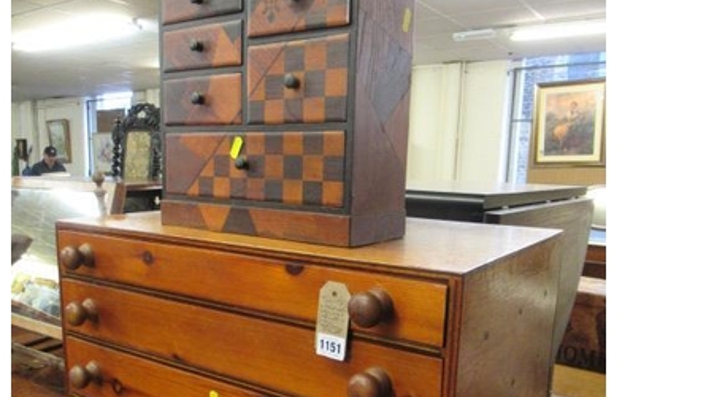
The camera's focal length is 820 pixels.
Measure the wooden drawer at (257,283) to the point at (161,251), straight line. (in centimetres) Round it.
About 18 centimetres.
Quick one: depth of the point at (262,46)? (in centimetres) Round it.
About 105 centimetres.
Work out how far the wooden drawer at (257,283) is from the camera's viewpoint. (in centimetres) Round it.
About 100 centimetres.
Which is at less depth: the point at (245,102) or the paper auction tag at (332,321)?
The paper auction tag at (332,321).
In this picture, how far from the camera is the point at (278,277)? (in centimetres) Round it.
About 99 centimetres.
